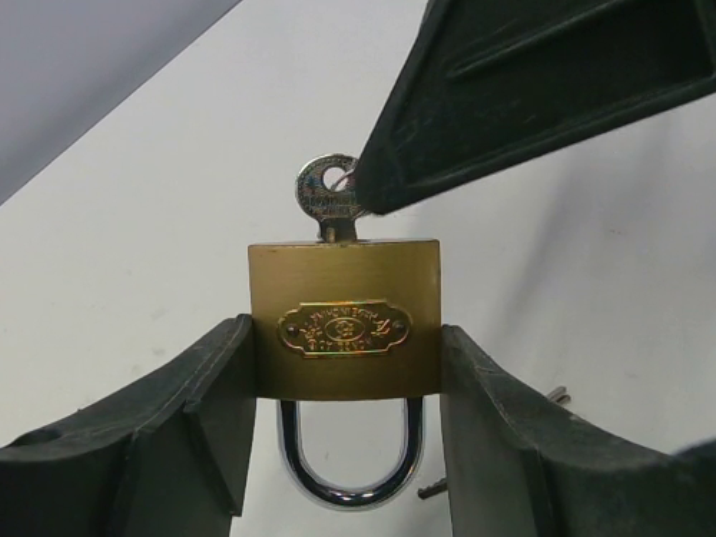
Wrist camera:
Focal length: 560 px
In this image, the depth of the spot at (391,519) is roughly 249 mm.
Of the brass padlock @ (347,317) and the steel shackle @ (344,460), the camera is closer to the brass padlock.
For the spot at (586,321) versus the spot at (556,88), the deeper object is the spot at (586,321).
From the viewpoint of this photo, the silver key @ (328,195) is 138 mm away.
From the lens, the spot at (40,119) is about 556 mm away.
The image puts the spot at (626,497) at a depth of 45 mm.
